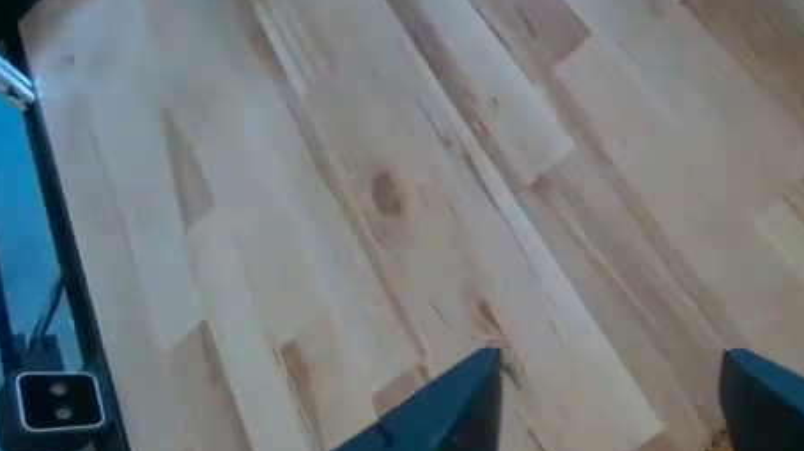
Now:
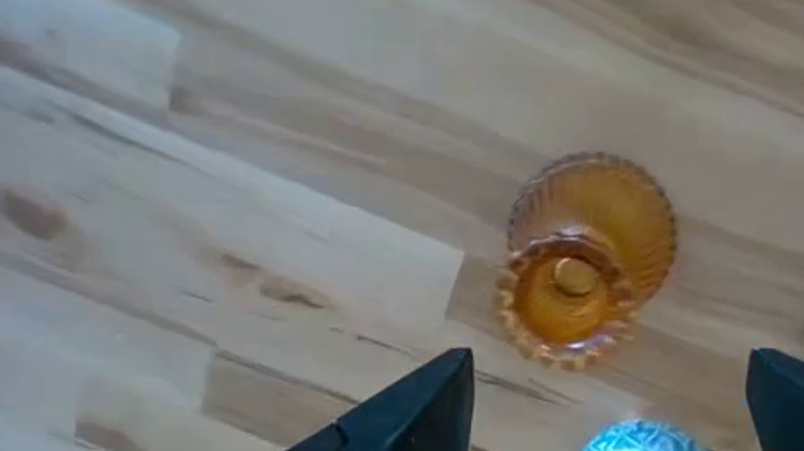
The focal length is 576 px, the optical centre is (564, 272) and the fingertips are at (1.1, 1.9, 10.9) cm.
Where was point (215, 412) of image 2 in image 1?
[379, 405]
